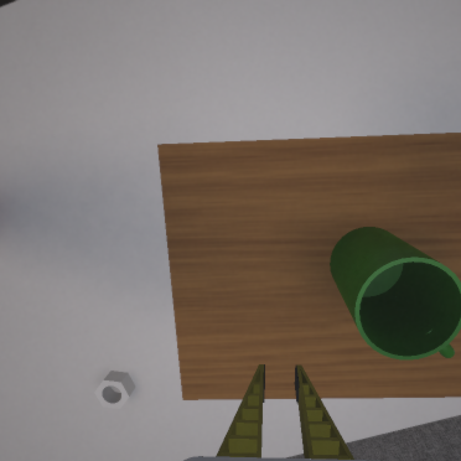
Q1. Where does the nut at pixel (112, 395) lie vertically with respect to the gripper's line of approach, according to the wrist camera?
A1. down: 5.4 inches

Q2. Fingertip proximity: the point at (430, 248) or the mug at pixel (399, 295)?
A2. the mug at pixel (399, 295)

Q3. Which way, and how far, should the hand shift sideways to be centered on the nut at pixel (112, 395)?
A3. left: 6.9 inches

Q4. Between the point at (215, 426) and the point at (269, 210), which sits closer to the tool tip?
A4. the point at (269, 210)

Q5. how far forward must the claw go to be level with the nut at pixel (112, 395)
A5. 5.9 inches

